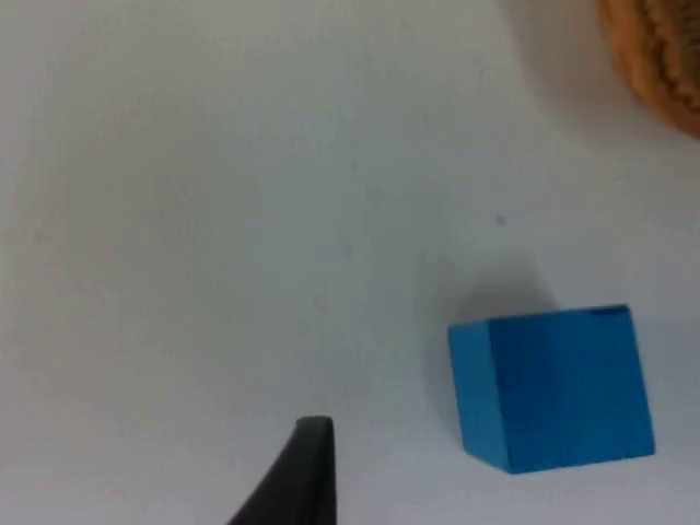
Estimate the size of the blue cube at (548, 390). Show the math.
Physical size ≈ 6.6 cm
Edge pixels: (456, 403), (642, 377)
Apparent size = √((642 − 456)² + (403 − 377)²) = 188 px
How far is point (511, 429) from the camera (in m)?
0.205
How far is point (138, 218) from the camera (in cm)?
25.0
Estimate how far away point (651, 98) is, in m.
0.239
